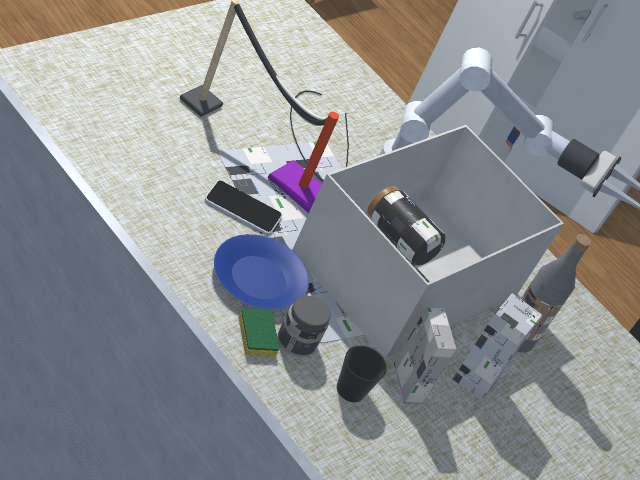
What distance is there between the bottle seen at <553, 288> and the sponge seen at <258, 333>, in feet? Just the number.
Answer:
1.9
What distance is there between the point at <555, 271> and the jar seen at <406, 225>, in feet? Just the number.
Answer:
1.0
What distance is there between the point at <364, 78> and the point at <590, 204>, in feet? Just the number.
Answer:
4.5
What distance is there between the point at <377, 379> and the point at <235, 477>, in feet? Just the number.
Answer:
1.2
